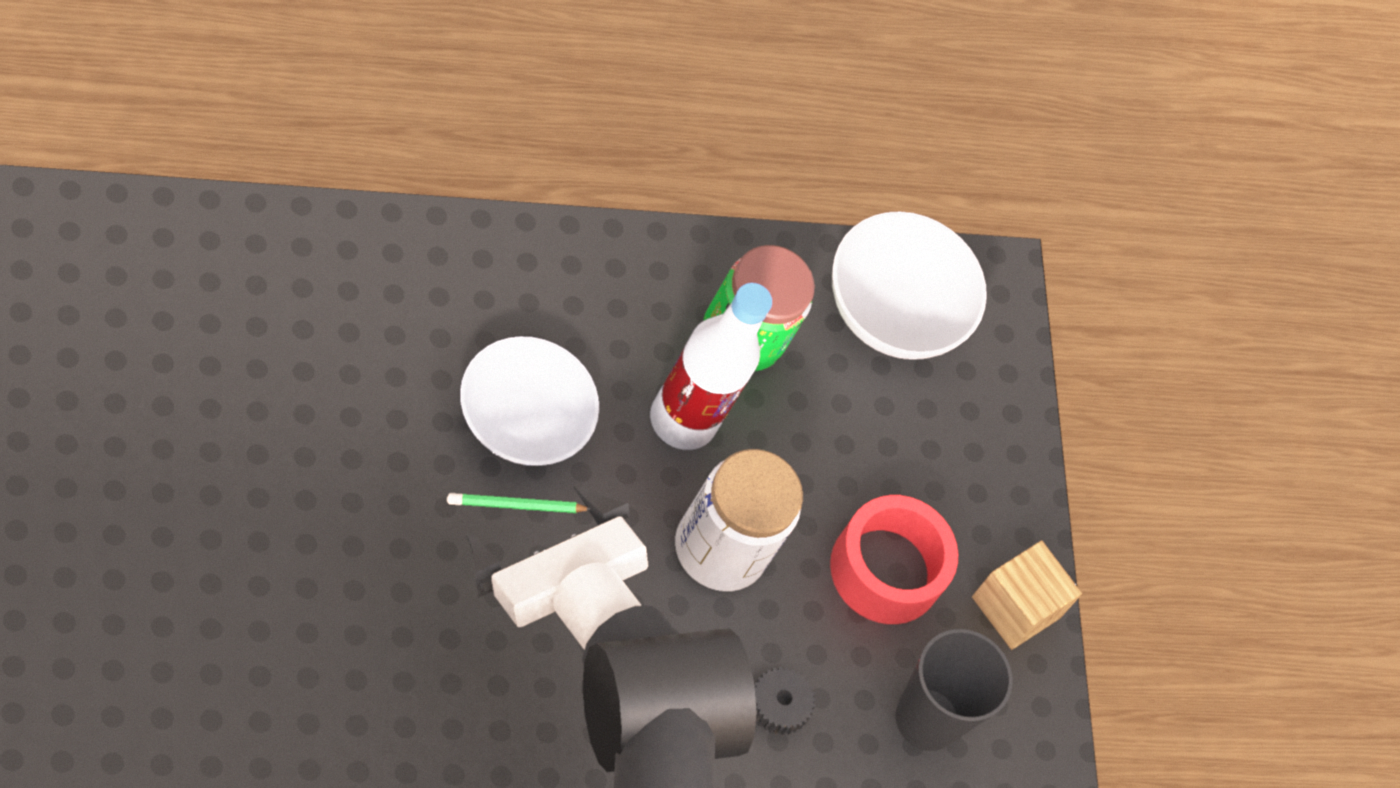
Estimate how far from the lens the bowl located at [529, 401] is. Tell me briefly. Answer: 333 cm.
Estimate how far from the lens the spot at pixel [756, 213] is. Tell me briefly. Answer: 422 cm.
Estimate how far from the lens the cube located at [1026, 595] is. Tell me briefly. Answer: 331 cm.
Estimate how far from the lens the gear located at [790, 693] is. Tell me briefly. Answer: 326 cm.
